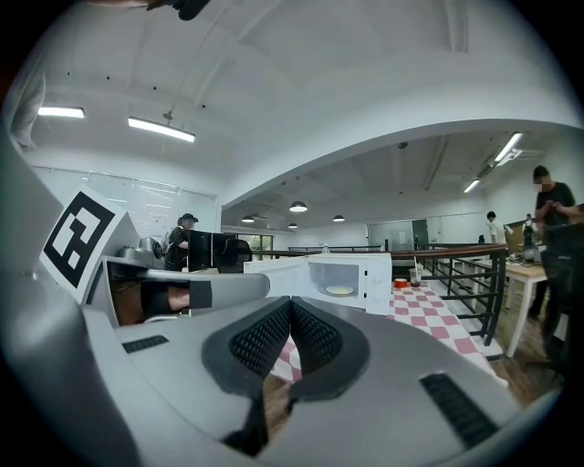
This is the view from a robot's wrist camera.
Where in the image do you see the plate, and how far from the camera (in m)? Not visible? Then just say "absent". 339,290, 0.69 m
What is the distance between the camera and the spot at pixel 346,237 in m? 5.58 m
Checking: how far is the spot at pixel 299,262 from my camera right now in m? 0.70 m
